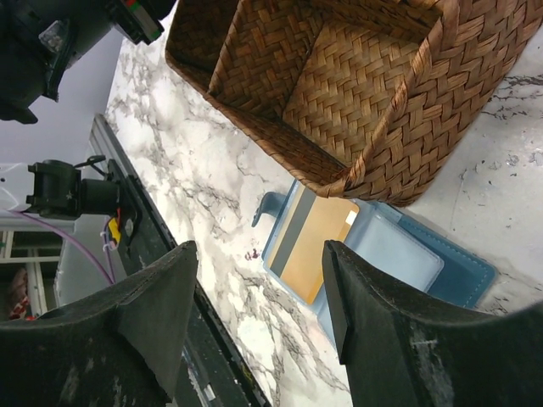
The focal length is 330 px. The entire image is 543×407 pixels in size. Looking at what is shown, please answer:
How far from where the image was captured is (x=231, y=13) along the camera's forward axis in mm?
330

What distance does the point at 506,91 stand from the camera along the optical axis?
0.176 m

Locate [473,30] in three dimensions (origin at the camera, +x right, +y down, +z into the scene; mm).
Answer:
(81, -71, 133)

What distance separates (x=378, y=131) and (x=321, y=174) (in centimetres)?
6.0

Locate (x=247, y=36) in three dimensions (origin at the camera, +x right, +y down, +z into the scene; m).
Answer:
(-0.020, -0.124, 0.243)

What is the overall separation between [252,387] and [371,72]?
29.5 cm

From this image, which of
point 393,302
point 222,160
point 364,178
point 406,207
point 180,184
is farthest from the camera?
point 180,184

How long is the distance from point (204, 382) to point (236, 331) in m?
0.094

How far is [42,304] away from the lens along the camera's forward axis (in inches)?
88.73

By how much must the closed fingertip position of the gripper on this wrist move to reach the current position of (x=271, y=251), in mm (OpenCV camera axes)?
(3, 18, 130)

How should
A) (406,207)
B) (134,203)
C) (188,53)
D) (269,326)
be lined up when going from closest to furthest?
(406,207) < (269,326) < (188,53) < (134,203)

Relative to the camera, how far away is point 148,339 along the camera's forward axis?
0.092m

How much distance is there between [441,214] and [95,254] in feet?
2.310

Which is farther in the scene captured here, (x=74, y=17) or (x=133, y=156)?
(x=133, y=156)

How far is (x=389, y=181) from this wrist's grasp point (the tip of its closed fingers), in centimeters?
7.6

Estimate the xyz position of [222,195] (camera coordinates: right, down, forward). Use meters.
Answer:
(-0.057, -0.012, 0.368)

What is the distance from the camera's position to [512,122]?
173 millimetres

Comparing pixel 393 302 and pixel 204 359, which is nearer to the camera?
pixel 393 302

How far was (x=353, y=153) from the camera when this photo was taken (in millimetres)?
244

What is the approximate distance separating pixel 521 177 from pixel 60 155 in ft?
2.919

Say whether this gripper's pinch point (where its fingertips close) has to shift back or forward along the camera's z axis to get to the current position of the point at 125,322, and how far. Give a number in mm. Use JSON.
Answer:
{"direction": "back", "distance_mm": 70}

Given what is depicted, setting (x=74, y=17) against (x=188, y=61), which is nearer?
(x=74, y=17)

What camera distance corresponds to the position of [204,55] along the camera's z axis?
33.5cm

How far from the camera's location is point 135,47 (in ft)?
1.993

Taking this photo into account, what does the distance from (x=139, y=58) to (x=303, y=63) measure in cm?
43.0

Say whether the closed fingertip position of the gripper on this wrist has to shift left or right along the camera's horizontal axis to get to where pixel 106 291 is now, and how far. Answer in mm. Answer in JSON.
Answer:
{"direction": "left", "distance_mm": 42}

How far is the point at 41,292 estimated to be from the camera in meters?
2.330
